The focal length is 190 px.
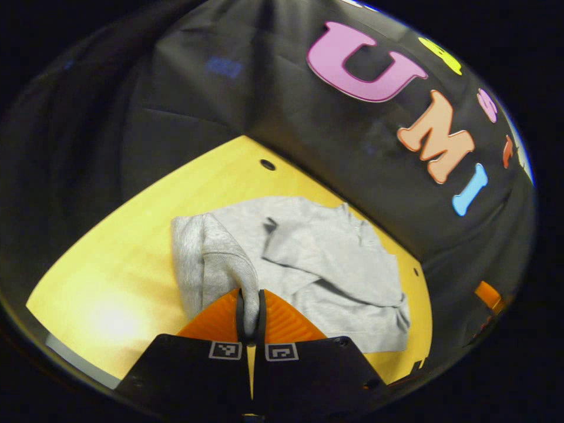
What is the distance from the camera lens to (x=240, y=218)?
0.31 m

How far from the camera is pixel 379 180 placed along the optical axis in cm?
58.5

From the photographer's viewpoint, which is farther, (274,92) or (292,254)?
(274,92)

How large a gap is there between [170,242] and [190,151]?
478 millimetres

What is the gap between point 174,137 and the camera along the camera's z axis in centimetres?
49.9

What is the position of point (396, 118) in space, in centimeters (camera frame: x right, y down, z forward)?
(35.9, -31.4, 42.2)

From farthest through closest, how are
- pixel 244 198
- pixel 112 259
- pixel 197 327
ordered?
pixel 244 198
pixel 112 259
pixel 197 327

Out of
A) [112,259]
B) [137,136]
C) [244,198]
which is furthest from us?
[137,136]

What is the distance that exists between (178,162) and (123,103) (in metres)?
0.33

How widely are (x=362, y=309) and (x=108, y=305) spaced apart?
40.6cm

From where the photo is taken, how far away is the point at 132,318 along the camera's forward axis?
11.9 cm

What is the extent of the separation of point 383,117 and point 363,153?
15.6 cm

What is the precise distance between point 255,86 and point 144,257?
58.2cm

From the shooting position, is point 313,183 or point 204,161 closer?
point 204,161

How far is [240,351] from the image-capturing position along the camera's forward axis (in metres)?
0.06

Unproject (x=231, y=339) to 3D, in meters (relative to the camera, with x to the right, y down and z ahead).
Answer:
(-0.022, 0.071, 0.070)

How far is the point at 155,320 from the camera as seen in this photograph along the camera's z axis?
0.13 m

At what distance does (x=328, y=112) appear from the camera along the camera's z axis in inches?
18.84

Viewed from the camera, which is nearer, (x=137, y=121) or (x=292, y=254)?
(x=292, y=254)

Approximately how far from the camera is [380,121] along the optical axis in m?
0.45

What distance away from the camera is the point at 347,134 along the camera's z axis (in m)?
0.51

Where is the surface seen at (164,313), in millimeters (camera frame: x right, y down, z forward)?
(-123, 128, 147)

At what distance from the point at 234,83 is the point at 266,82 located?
0.10 m
